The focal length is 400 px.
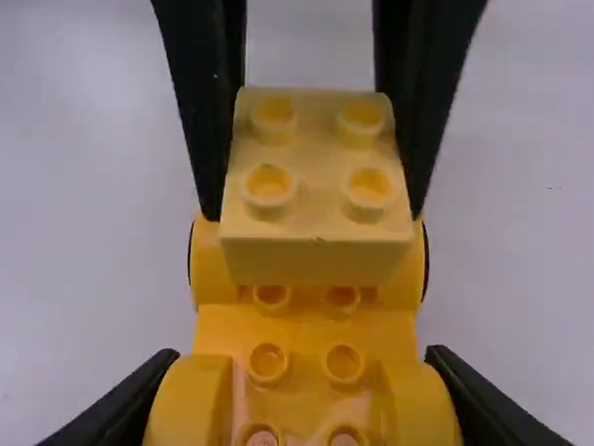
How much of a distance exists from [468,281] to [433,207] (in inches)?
1.20

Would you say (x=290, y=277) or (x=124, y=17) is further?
(x=124, y=17)

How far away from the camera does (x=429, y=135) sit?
0.227 ft

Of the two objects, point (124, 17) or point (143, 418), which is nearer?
point (143, 418)

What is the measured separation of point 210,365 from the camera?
7.8 cm

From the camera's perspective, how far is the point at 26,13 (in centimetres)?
22.6

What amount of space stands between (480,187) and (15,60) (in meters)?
0.226

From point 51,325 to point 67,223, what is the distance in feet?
0.124

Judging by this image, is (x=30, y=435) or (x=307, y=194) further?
(x=30, y=435)

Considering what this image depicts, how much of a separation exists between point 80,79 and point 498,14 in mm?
231

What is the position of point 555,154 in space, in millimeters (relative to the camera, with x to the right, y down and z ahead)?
(106, -28, 158)

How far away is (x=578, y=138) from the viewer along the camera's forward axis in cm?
16.4

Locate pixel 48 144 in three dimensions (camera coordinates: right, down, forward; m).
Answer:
(-0.101, -0.032, 0.161)

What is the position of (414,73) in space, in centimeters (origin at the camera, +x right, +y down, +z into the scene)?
(2.0, -2.6, 6.7)

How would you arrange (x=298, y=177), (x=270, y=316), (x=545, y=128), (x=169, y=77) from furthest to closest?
1. (x=169, y=77)
2. (x=545, y=128)
3. (x=270, y=316)
4. (x=298, y=177)

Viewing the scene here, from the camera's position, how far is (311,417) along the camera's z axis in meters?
0.078

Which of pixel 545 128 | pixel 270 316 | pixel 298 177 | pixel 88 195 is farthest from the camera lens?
pixel 545 128

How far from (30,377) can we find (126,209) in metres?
0.059

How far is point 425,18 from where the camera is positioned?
6.2 centimetres

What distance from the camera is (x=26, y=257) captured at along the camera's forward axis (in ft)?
0.422

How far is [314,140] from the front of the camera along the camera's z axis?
75mm

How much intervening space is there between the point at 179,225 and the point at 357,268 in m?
0.082

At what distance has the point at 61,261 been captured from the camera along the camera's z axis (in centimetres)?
12.7
